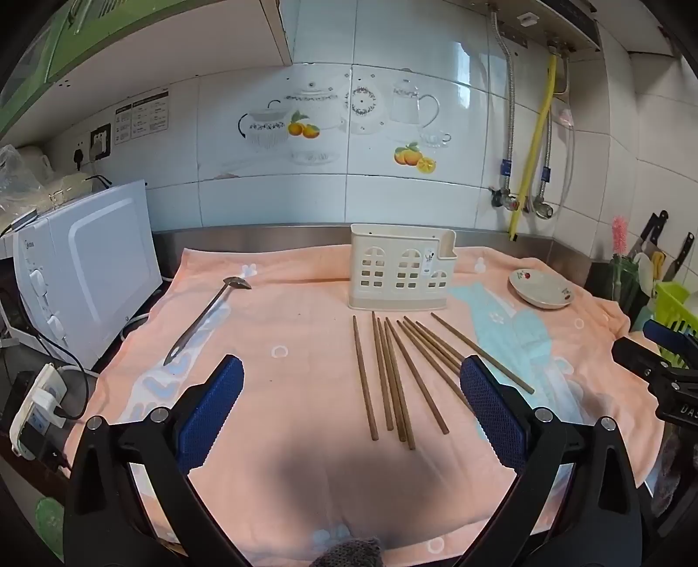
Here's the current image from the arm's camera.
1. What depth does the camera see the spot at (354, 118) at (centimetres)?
48.4
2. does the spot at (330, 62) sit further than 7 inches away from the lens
Yep.
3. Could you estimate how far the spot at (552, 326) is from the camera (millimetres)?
443
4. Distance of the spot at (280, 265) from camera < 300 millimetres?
Nope.
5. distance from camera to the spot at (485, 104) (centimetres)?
48.2
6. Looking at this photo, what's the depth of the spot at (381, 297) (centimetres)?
47.8
